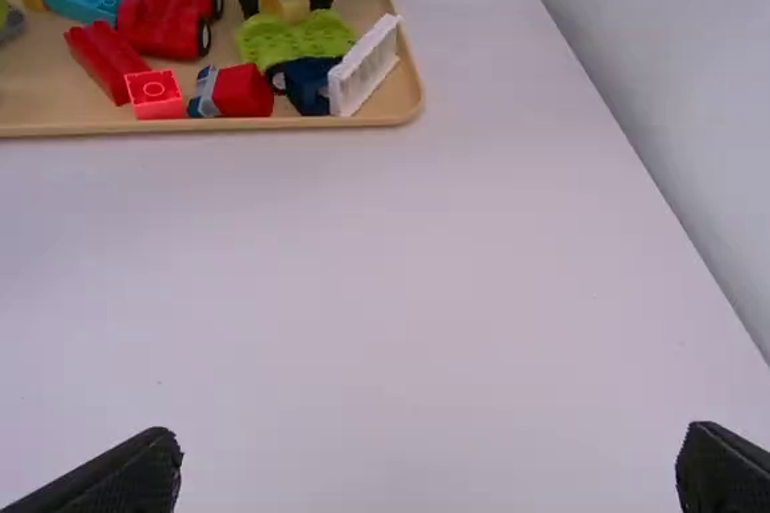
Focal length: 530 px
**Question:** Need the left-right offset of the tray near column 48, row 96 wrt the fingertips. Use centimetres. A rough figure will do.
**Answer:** 27 centimeters left

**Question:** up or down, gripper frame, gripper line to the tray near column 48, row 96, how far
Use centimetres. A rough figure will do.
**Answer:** 2 centimeters up

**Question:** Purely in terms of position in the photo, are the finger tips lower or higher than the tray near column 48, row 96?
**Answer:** lower

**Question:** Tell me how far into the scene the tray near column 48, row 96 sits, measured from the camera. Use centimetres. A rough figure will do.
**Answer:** 36 centimeters

